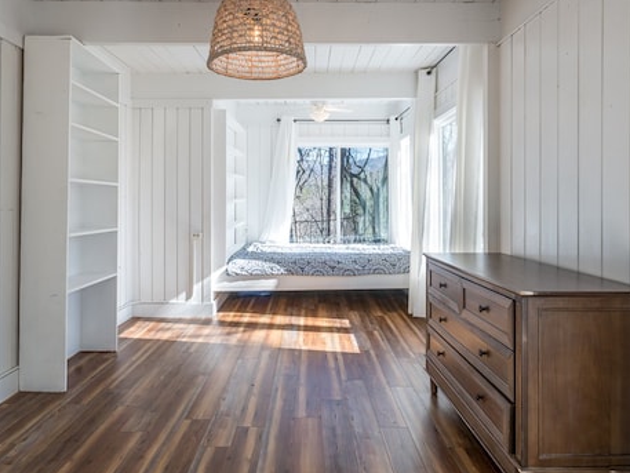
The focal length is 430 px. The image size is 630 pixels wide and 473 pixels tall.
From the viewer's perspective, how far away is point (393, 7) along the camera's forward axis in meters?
2.74

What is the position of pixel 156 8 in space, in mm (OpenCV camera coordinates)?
(-1035, -1484, 2697)

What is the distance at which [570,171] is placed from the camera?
2051 mm

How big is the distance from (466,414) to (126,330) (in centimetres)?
310

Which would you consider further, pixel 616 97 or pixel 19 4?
pixel 19 4

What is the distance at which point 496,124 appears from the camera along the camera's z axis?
2742 mm

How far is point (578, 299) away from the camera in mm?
1522

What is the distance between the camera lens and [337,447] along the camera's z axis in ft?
6.78

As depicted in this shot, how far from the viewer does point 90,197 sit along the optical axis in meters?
3.24

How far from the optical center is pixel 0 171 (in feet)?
8.09

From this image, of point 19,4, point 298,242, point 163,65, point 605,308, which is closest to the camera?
point 605,308

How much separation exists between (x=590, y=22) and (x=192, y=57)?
309 centimetres

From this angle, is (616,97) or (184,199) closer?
(616,97)

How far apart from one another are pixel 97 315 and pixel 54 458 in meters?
1.53

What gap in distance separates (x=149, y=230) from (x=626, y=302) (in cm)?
393

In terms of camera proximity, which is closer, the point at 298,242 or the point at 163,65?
the point at 163,65

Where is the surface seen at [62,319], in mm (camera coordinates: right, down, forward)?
(-1583, 515, 2658)

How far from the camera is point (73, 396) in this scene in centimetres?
261

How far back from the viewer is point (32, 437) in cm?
214

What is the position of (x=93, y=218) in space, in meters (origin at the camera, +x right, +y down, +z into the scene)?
(-1.71, -0.14, 3.25)

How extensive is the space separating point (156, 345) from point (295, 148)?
3.50 meters

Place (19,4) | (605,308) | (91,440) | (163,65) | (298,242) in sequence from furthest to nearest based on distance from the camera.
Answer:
(298,242) → (163,65) → (19,4) → (91,440) → (605,308)

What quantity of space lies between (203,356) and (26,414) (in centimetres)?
117
